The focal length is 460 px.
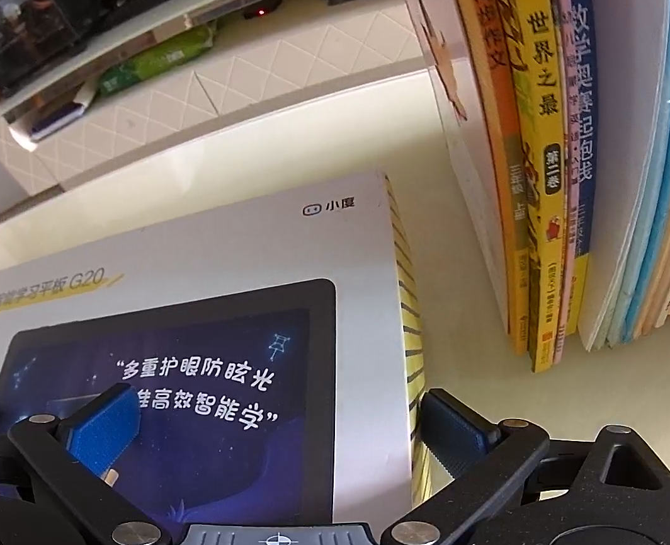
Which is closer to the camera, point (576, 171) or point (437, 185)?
point (576, 171)

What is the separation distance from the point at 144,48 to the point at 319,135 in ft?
2.734

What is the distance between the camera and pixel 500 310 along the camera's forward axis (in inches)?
8.46

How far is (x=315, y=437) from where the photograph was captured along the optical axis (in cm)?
11.5

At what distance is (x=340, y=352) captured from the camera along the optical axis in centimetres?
12.5

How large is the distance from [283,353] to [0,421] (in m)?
0.113

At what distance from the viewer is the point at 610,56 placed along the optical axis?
90 mm

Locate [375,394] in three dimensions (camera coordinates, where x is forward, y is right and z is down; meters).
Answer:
(0.118, 0.011, 0.031)

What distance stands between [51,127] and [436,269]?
1.210 metres

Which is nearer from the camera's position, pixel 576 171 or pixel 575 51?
pixel 575 51

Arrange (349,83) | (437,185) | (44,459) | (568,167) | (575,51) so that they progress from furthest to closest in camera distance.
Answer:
(349,83), (437,185), (568,167), (575,51), (44,459)

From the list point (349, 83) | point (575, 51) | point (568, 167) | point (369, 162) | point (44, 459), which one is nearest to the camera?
point (44, 459)

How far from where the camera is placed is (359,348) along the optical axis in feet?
0.408

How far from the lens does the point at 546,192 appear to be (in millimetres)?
120

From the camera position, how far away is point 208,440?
0.120 meters

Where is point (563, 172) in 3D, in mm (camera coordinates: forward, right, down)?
(116, 63, -27)

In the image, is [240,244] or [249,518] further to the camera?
[240,244]

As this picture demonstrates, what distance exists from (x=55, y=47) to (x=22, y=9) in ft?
0.527

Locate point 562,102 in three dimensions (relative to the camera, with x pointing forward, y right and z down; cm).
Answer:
(10.0, 5.6, -4.1)

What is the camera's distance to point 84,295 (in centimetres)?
15.9

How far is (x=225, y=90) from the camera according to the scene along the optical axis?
1016 mm

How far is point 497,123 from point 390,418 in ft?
0.269
